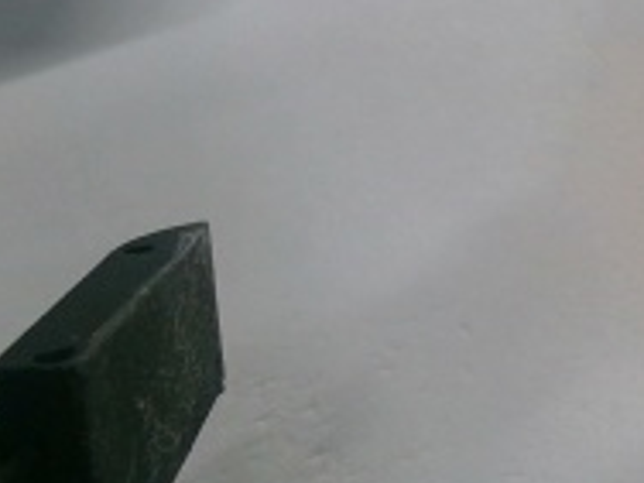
**Question:** I'd like to know which is nearer the camera: the surface at (286, 344) or the surface at (522, 162).
[a] the surface at (286, 344) [b] the surface at (522, 162)
**Answer:** [a] the surface at (286, 344)

**Question:** How far is it from the surface at (381, 303) over to the surface at (83, 423)?
[a] 0.09 metres [b] 0.14 metres
**Answer:** [a] 0.09 metres

**Question:** Find which of the surface at (498, 90) and the surface at (381, 303) lies farther from the camera.
[a] the surface at (381, 303) [b] the surface at (498, 90)
**Answer:** [b] the surface at (498, 90)

**Question:** Any idea how far the surface at (286, 344) is from the surface at (498, 90)?
[a] 0.14 metres [b] 0.06 metres [c] 0.09 metres
**Answer:** [c] 0.09 metres

**Question:** Is the gap between the camera and the surface at (566, 392) smaller than 0.1 metres?
[a] No [b] Yes
**Answer:** [a] No

